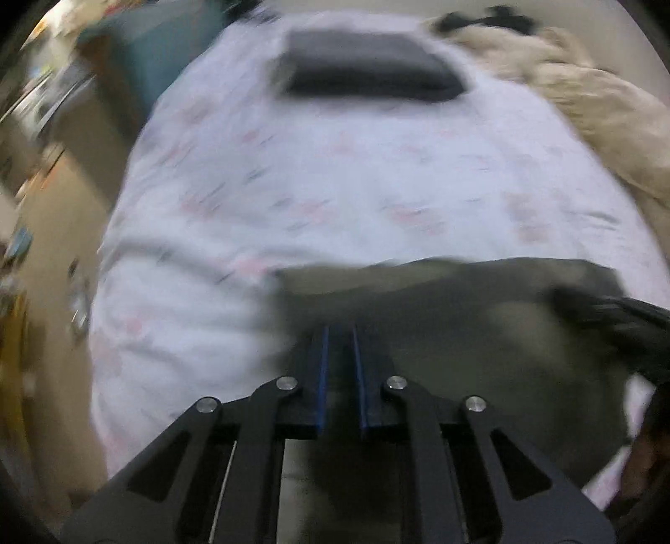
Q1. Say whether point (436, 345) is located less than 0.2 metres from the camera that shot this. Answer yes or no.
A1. Yes

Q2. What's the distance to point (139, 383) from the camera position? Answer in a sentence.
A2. The depth is 0.129 metres.

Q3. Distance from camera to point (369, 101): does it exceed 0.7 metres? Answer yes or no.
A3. No

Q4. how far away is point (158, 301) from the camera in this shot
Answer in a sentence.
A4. It's about 0.163 metres away.

